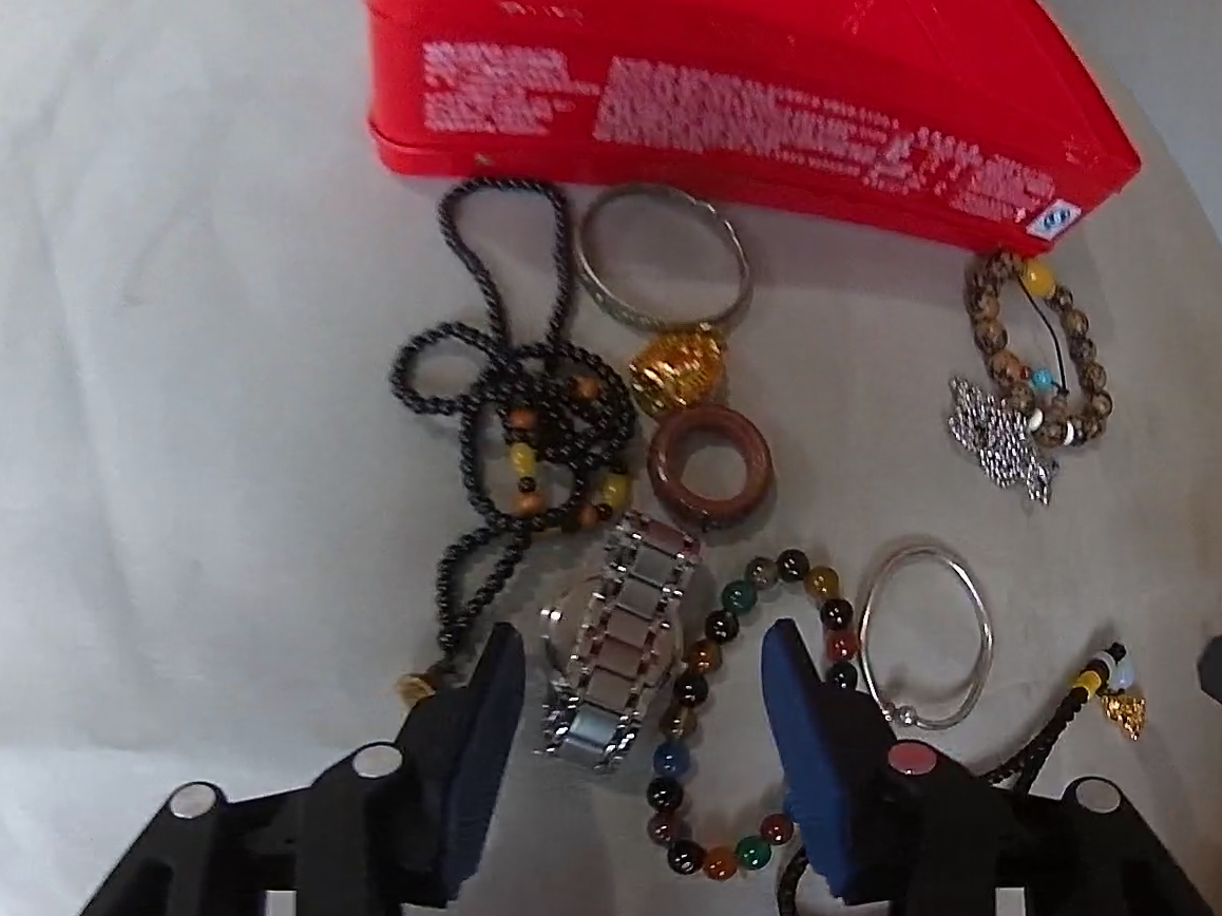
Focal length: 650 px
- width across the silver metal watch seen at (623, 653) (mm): 20
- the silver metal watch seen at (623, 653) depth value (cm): 12.1
